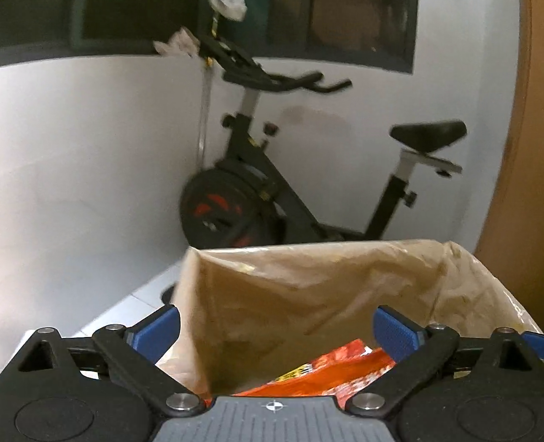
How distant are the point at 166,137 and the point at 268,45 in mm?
746

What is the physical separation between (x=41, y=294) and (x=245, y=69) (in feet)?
3.526

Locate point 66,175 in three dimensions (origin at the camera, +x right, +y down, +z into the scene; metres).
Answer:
(-0.711, -0.159, 0.897)

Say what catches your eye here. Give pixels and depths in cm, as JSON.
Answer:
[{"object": "lined bin", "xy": [324, 286], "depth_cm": 30.5}]

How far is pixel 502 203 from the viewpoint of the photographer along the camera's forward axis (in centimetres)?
51.9

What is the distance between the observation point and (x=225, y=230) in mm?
1270

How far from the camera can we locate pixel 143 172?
48.44 inches

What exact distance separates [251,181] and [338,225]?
0.437 meters

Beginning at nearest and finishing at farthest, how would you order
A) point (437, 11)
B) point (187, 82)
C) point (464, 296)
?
point (464, 296) → point (437, 11) → point (187, 82)

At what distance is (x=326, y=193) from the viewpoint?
137.1 cm

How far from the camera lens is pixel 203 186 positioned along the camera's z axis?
135.6cm

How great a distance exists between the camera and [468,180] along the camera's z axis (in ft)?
3.319

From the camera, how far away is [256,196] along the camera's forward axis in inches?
49.17

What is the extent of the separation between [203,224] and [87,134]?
0.603 m

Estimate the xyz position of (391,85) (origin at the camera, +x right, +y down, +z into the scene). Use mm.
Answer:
(469, -541, 1087)

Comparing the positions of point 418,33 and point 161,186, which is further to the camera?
point 161,186

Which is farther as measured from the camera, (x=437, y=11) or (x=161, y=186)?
(x=161, y=186)

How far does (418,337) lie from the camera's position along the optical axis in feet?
0.283
